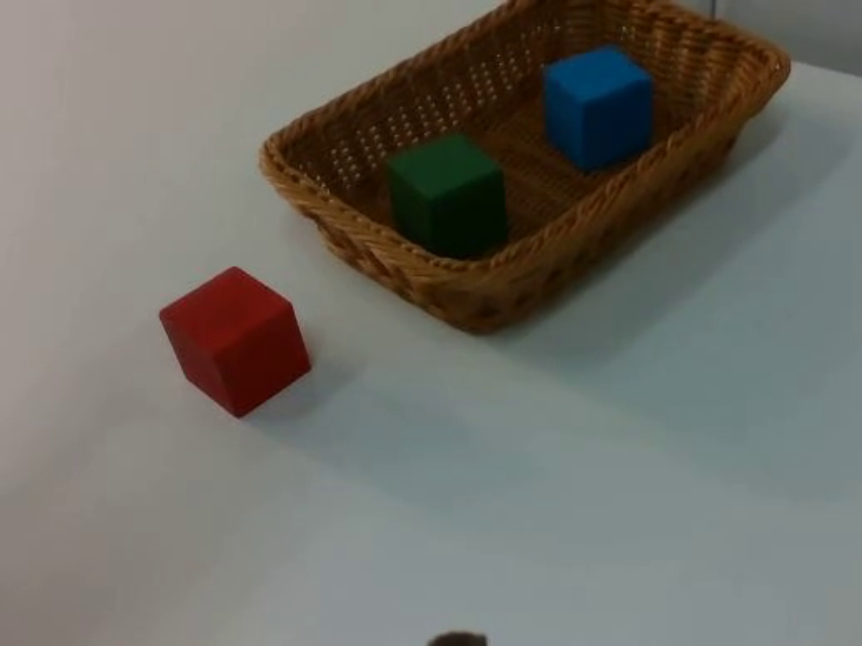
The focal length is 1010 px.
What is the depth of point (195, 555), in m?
0.478
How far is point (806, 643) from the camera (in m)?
0.430
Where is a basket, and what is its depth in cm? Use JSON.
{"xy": [485, 298], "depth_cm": 52.9}
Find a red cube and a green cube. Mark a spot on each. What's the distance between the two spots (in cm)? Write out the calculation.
Red cube: at (235, 342), depth ≈ 50.6 cm
Green cube: at (446, 195), depth ≈ 55.0 cm
Difference in the image plane ≈ 13.1 cm
Depth difference = 55.0 - 50.6 = 4.4 cm
Total distance = sqrt(difference in the image plane^2 + depth difference^2) = sqrt(13.1^2 + 4.4^2) = 13.8 cm
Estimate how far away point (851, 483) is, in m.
0.484
